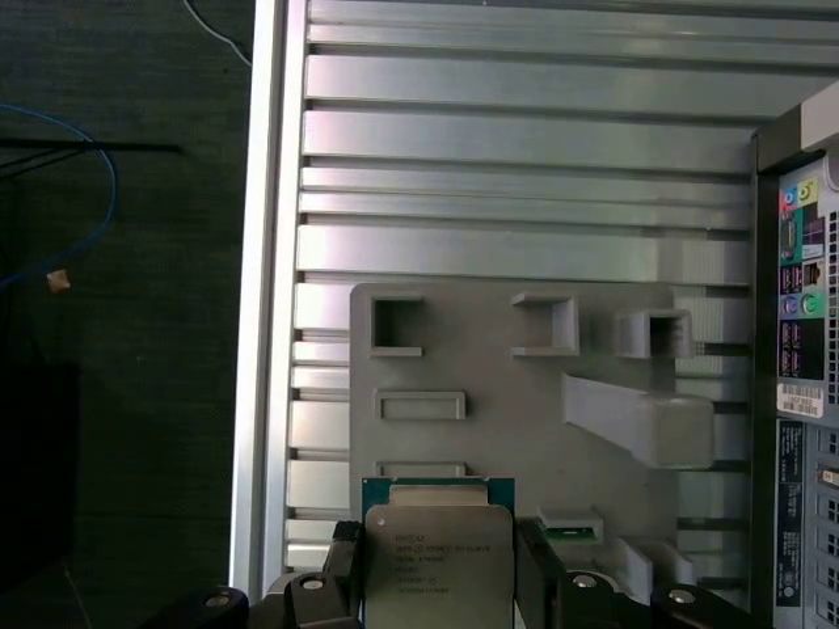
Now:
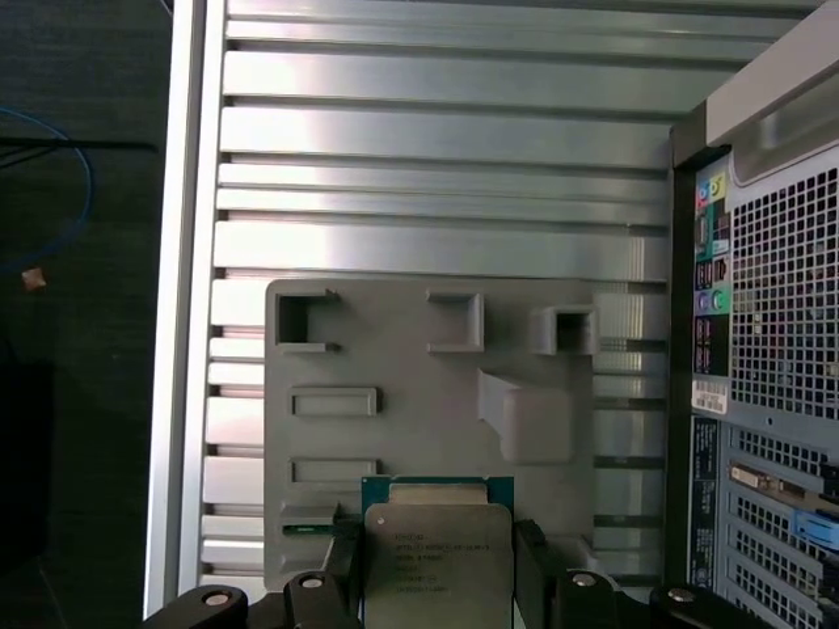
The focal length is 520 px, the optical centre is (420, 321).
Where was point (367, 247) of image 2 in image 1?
[447, 250]
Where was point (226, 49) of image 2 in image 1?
[307, 53]
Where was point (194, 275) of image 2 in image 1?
[277, 278]
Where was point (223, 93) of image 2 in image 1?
[304, 97]
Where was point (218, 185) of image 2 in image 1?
[300, 188]
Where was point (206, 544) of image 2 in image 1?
[290, 548]
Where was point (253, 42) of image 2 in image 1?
[335, 46]
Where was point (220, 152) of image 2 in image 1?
[302, 156]
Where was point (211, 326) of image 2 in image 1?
[294, 330]
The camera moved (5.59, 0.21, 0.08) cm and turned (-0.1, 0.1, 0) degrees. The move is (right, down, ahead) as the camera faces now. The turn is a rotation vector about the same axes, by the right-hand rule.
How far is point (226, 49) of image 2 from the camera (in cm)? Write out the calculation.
In image 1: (307, 53)
Lens distortion: small
With the camera's turn undone = (307, 53) rotated by (0.1, -0.1, 0) degrees = (306, 52)
Shift in x = 306 - 226 = 80 px
Pixels from centre = 306 - 420 = -114 px
Depth = (focal length * move right - pixels from centre * move ahead) / shift = (520 * 5.59 - (-114) * 0.08) / 80 = (2906.8 - (-9.12)) / 80 = 2915.92 / 80 = 36.4 cm
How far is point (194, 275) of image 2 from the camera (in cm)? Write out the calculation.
In image 1: (277, 278)
Lens distortion: small
With the camera's turn undone = (277, 278) rotated by (0.1, -0.1, 0) degrees = (276, 277)
Shift in x = 276 - 194 = 82 px
Pixels from centre = 276 - 420 = -144 px
Depth = (focal length * move right - pixels from centre * move ahead) / shift = (520 * 5.59 - (-144) * 0.08) / 82 = (2906.8 - (-11.52)) / 82 = 2918.32 / 82 = 35.6 cm
